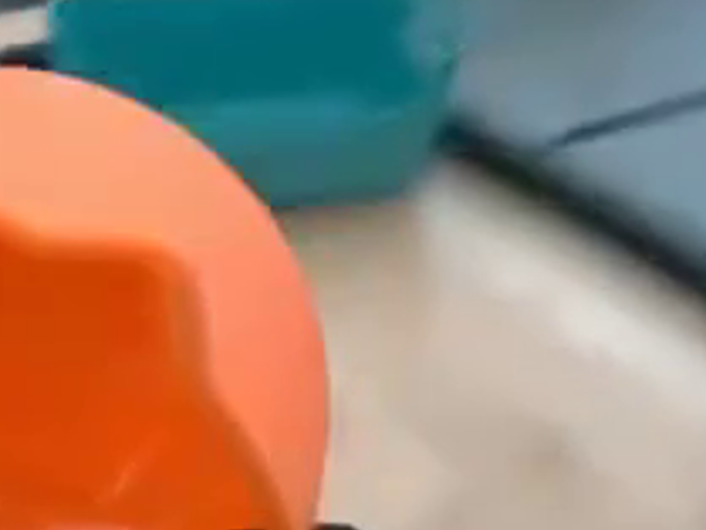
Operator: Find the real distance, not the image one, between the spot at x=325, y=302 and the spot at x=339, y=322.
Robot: 1.6 cm
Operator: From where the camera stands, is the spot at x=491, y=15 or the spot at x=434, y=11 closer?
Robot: The spot at x=434, y=11
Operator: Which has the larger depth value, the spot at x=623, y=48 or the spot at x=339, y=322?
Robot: The spot at x=623, y=48
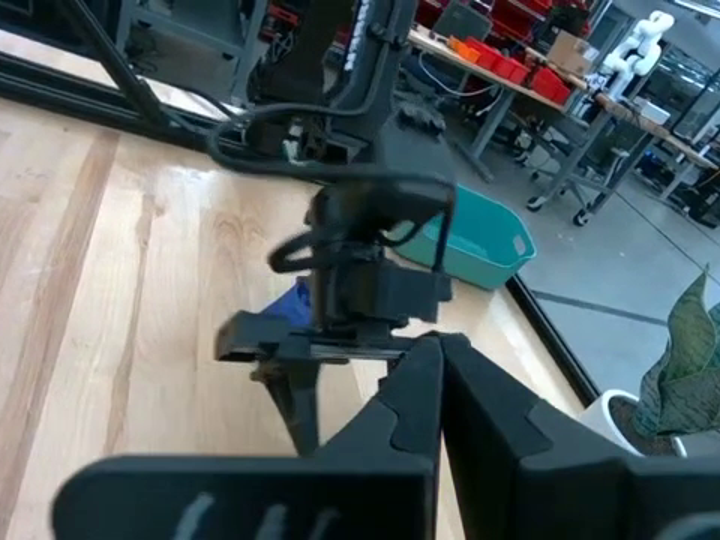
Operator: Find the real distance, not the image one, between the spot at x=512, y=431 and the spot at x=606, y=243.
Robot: 434.6 cm
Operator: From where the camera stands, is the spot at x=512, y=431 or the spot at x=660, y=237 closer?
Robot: The spot at x=512, y=431
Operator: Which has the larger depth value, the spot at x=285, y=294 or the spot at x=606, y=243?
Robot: The spot at x=606, y=243
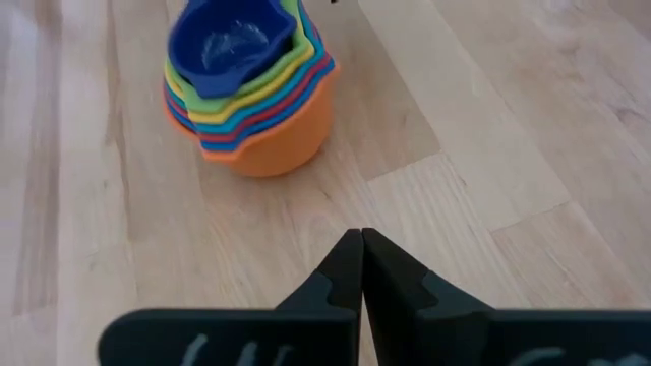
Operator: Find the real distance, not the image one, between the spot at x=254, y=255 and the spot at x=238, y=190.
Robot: 4.0 cm
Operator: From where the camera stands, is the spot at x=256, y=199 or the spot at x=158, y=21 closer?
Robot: The spot at x=256, y=199
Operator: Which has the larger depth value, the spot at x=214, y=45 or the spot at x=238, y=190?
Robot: The spot at x=238, y=190
